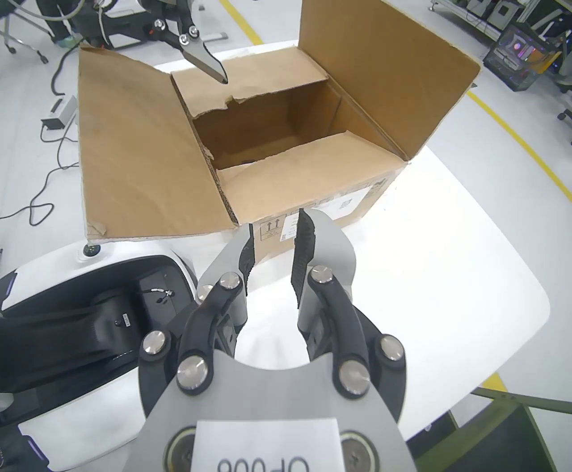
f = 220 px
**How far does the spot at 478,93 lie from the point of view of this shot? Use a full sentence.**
From the lens, the spot at 478,93 is about 159.8 cm away.

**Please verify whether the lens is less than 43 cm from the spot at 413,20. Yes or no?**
Yes

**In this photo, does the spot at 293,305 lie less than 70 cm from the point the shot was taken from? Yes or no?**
Yes

